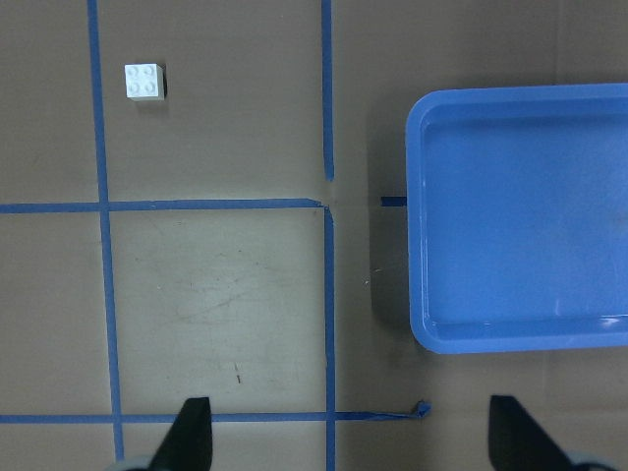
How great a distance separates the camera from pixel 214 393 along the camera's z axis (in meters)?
0.512

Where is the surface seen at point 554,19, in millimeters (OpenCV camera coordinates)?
(248, -223, 463)

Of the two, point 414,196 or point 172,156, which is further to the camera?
point 172,156

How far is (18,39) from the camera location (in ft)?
1.558

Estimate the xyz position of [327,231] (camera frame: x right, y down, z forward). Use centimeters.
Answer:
(1.5, -0.4, 49.0)

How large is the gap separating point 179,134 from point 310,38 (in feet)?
0.555

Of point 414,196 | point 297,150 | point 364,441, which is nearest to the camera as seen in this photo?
point 414,196

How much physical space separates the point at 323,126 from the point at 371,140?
0.173 ft

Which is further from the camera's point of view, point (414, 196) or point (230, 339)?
point (230, 339)

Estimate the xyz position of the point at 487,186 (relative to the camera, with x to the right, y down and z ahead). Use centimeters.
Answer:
(18.4, -5.2, 47.9)

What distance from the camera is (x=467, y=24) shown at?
1.526ft

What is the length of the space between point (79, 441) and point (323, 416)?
281mm

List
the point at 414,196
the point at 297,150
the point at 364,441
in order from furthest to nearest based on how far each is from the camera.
the point at 364,441 > the point at 297,150 > the point at 414,196

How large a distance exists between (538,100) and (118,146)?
43.0cm

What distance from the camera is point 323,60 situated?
0.471m

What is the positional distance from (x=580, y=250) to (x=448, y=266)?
142 mm

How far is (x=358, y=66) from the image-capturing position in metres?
0.472

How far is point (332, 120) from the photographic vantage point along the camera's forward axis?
0.478m

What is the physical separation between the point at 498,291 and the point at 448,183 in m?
0.130

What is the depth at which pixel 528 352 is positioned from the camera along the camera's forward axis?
50.0 centimetres

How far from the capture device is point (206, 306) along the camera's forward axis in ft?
1.646

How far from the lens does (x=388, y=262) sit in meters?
0.492
